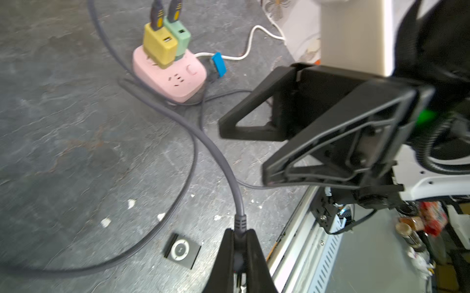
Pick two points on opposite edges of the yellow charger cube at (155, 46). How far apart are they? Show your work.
True size ≈ 4.9 cm
Edge pixels: (147, 55), (170, 33)
Apparent size = √((170 - 147)² + (55 - 33)²) = 32 px
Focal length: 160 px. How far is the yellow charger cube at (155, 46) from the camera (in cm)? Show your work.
Distance = focal length · true size / apparent size = 160 · 4.9 / 32 = 24.5 cm
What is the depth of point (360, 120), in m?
0.091
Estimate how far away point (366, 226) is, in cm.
49.1
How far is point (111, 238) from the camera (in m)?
0.191
